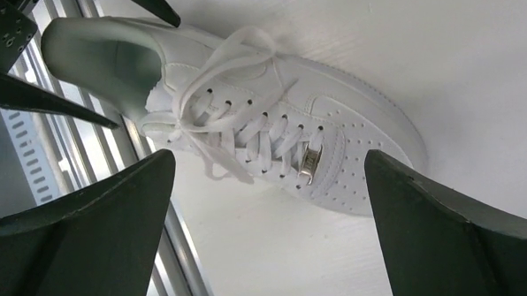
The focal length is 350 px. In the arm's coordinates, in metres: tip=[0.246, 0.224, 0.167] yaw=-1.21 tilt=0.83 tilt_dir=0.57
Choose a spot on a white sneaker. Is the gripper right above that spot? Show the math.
White sneaker: pixel (288, 121)
Where the gripper would land: (299, 133)
Offset right in the picture ≈ -0.008 m
Offset up in the picture ≈ 0.008 m
Picture right, in the arm's axes = (cos(yaw), sin(yaw)) = (cos(-1.21), sin(-1.21)) = (0.353, -0.936)
Picture up, in the arm's axes = (-sin(yaw), cos(yaw)) = (0.936, 0.353)
Move = offset right × picture right + offset up × picture up = -0.008 × (0.353, -0.936) + 0.008 × (0.936, 0.353) = (0.005, 0.010) m
New position = tip + move = (0.246, 0.224) + (0.005, 0.010) = (0.251, 0.234) m
Length of the move = √(0.005² + 0.010²) = 0.011 m
Lined up (within 0.02 m)? 0.011 < 0.02, so yes
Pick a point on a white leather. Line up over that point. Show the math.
White leather: pixel (359, 119)
Where the gripper would land: (299, 133)
Offset right in the picture ≈ 0.038 m
Offset up in the picture ≈ 0.008 m
Picture right, in the arm's axes = (cos(yaw), sin(yaw)) = (cos(-1.21), sin(-1.21)) = (0.353, -0.936)
Picture up, in the arm's axes = (-sin(yaw), cos(yaw)) = (0.936, 0.353)
Move = offset right × picture right + offset up × picture up = 0.038 × (0.353, -0.936) + 0.008 × (0.936, 0.353) = (0.021, -0.033) m
New position = tip + move = (0.246, 0.224) + (0.021, -0.033) = (0.267, 0.191) m
Length of the move = √(0.021² + (-0.033)²) = 0.039 m
Already lined up (within 0.02 m)? 0.039 ≥ 0.02, so no
